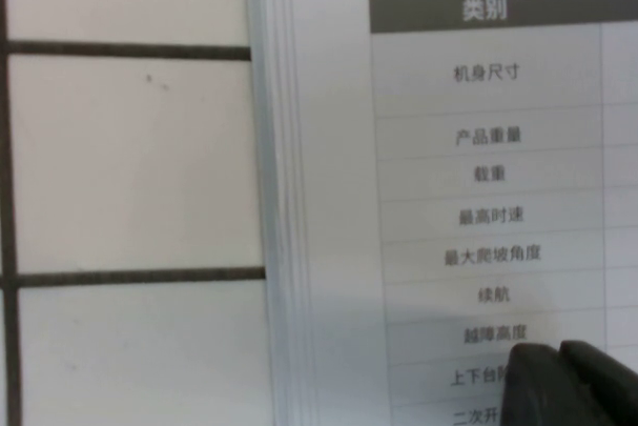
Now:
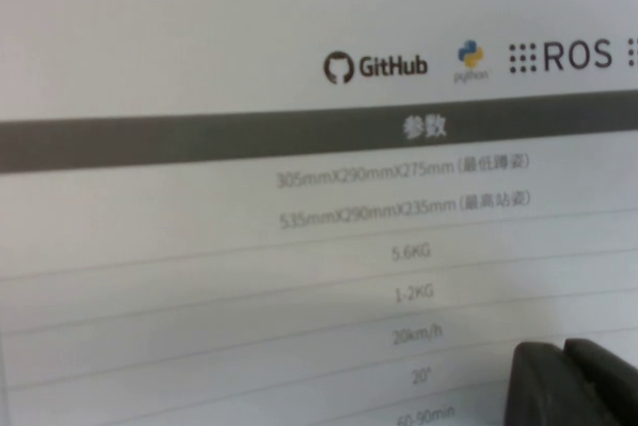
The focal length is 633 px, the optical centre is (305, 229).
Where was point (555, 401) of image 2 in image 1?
on the gripper
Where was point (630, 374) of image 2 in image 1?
on the gripper
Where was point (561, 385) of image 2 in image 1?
on the gripper
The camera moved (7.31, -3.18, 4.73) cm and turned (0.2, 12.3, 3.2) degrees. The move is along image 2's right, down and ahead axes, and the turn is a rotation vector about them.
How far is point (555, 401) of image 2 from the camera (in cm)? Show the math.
In image 1: it moves with the camera, so can't triangulate
Depth by eye ≈ 8.8 cm
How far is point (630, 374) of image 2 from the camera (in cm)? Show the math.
In image 1: it moves with the camera, so can't triangulate
Depth by eye ≈ 9.7 cm
